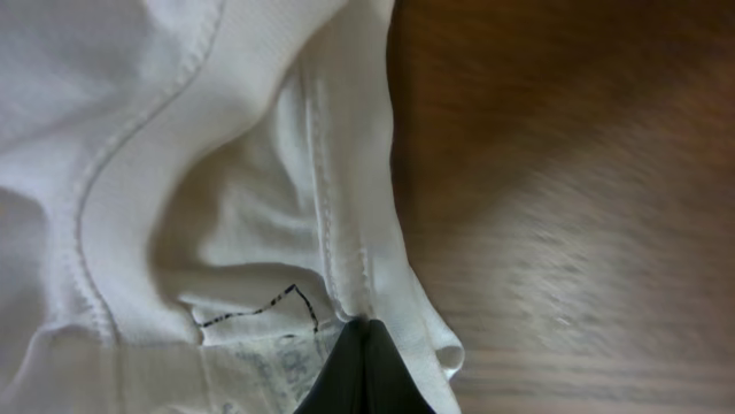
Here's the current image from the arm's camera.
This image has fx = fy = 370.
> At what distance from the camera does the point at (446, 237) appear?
9.8 centimetres, roughly.
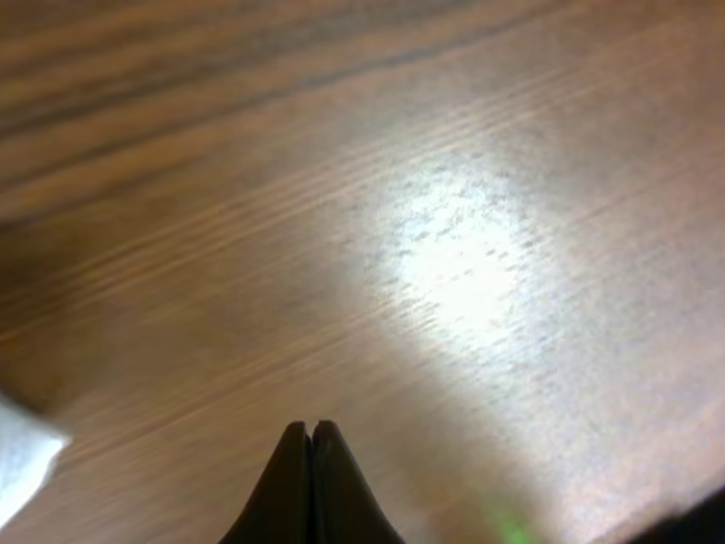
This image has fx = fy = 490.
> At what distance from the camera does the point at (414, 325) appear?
16.8 centimetres, roughly.
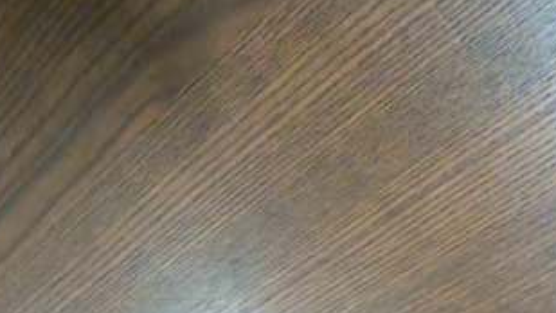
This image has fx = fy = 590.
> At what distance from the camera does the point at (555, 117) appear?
16.2 centimetres, roughly.
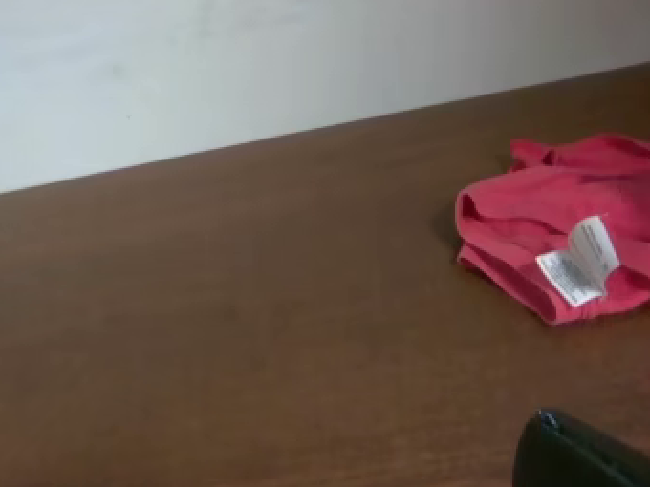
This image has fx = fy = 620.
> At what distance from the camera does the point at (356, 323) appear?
37.5 centimetres, roughly.
